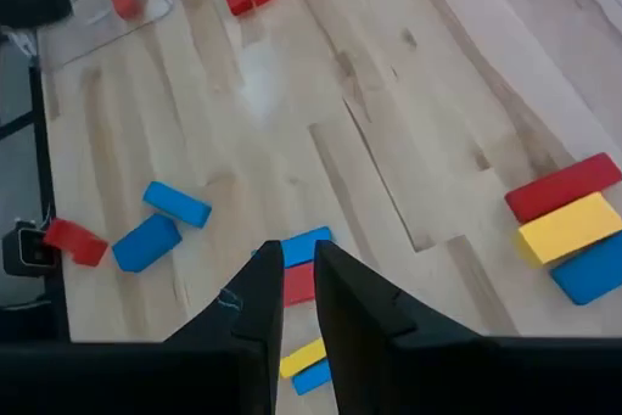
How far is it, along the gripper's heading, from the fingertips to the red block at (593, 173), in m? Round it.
0.19 meters

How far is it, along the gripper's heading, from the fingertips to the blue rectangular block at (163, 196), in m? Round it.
0.29 meters

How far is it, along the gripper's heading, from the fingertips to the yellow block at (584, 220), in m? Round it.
0.16 meters

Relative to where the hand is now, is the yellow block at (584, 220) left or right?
right

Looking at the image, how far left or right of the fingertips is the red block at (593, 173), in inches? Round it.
right 9 inches

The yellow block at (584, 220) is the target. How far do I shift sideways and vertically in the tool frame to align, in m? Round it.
right 0.21 meters, then down 0.06 meters

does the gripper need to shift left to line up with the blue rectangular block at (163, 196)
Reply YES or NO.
YES

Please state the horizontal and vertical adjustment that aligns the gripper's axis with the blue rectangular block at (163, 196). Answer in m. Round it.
left 0.12 meters, then down 0.10 meters

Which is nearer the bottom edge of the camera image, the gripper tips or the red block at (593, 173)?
the gripper tips

